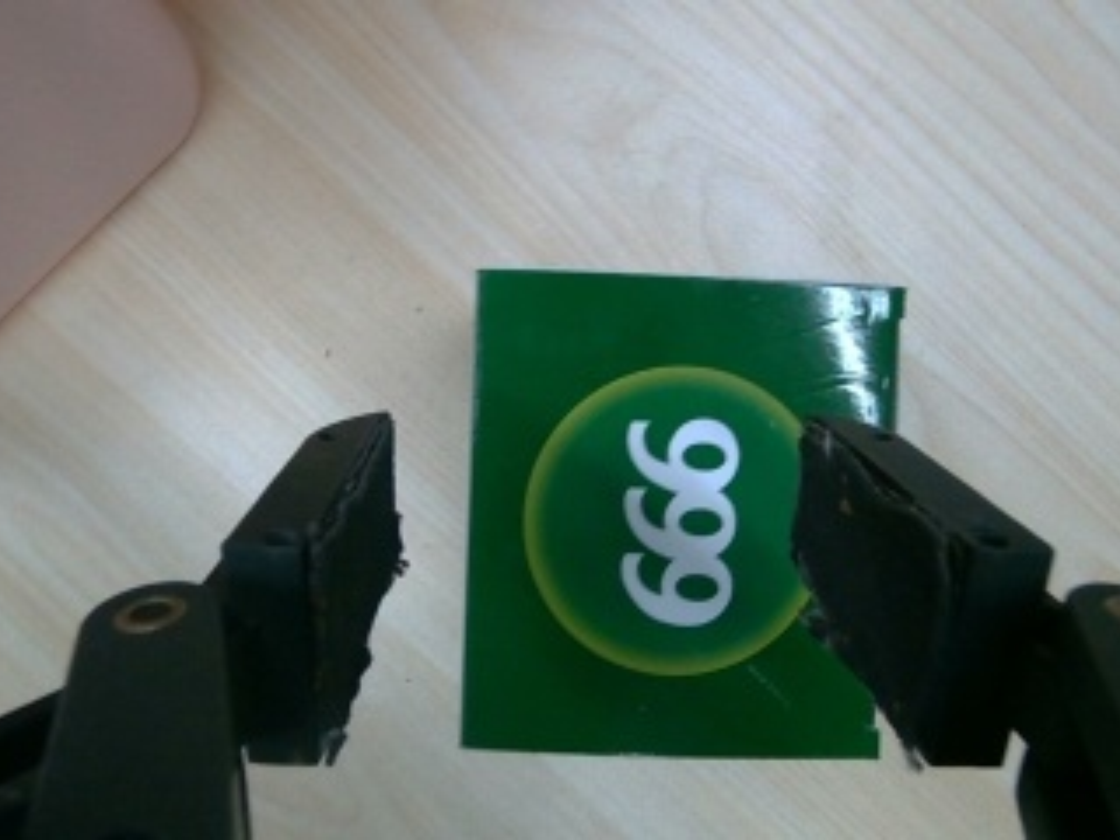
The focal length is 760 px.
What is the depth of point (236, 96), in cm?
20.1
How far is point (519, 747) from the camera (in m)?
0.132
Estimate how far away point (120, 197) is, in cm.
19.4
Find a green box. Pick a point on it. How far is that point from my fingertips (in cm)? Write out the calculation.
Where the fingertips would meet: pixel (590, 463), depth ≈ 11.2 cm
Green box: pixel (652, 376), depth ≈ 13.1 cm
Forward = object depth - fingertip depth = 13.1 - 11.2 = 1.9 cm
Right of the fingertips ≈ 1.2 cm
Down from the fingertips ≈ -1.4 cm
Total distance = √(forward² + right² + down²) = √(1.9² + 1.2² + (-1.4)²) = 2.6 cm
